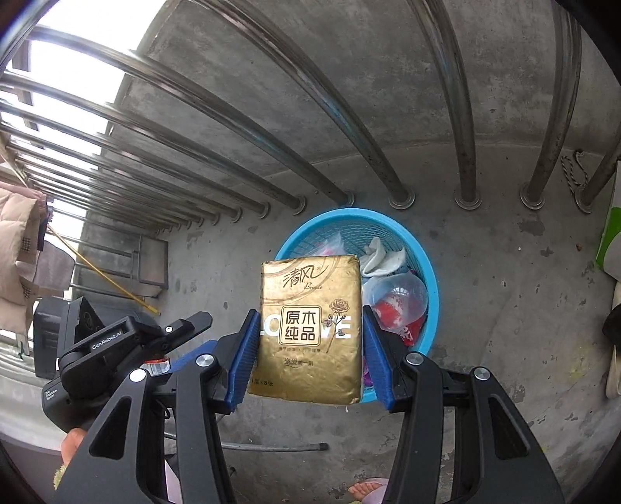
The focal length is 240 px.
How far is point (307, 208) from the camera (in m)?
0.643
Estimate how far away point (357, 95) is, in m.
0.371
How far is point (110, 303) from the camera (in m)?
1.155
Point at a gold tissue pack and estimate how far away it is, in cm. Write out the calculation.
Position in the image: (310, 329)
Opposite edges: (261, 327), (361, 330)
Size in the image = √((361 − 261)² + (330 − 327)²) = 100 px
Real size ≈ 4.5 cm
Distance from the camera = focal length × real size ÷ size in the image = 240 × 4.5 ÷ 100 = 10.8 cm
